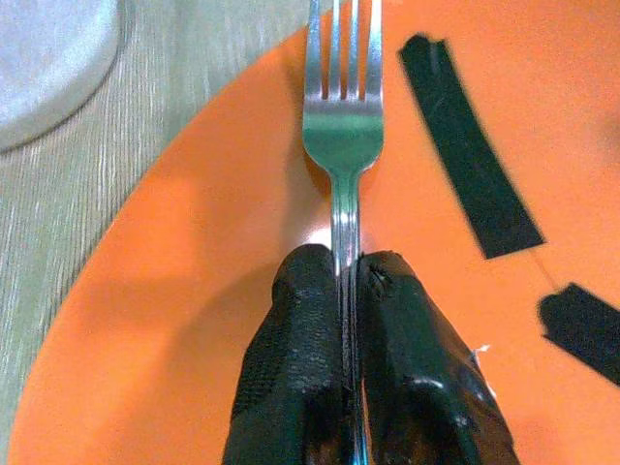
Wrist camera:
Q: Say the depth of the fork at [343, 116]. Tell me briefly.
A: It's roughly 11.5 centimeters from the lens.
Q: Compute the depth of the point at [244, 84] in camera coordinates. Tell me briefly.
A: 13.0 centimeters from the camera.
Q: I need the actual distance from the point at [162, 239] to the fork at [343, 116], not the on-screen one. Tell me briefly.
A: ~6.4 centimeters
